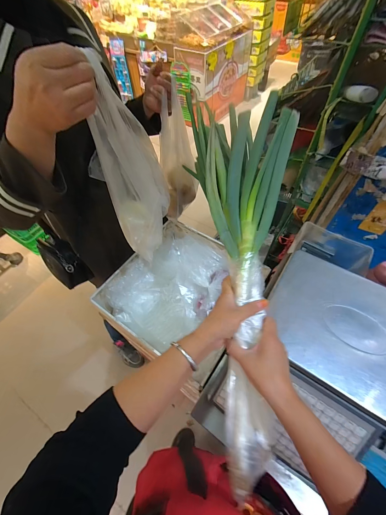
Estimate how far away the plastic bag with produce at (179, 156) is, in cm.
68.4
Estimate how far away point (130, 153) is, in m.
0.391
